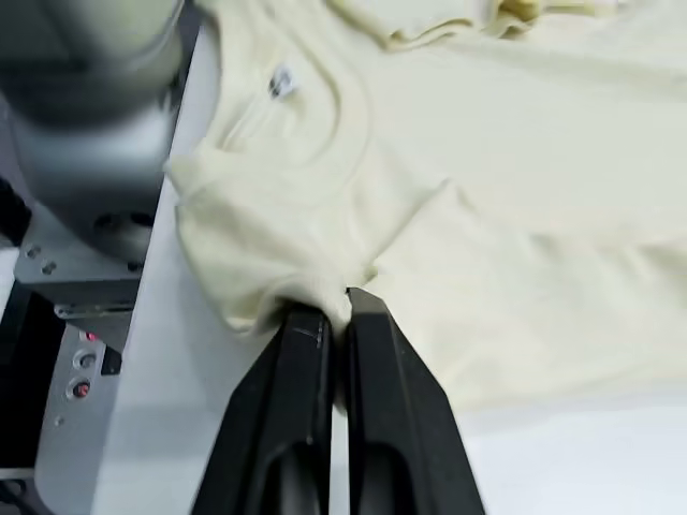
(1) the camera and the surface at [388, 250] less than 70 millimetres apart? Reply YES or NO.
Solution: NO
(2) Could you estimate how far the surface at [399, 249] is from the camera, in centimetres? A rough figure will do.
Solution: Depth: 15 centimetres.
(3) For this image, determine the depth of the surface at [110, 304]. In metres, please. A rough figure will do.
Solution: Estimated at 0.29 metres.
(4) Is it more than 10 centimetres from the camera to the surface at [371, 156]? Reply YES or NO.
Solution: YES
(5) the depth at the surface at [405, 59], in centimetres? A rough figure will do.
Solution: Maybe 23 centimetres.
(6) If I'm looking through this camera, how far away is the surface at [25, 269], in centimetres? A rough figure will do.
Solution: The surface at [25, 269] sits about 25 centimetres away.
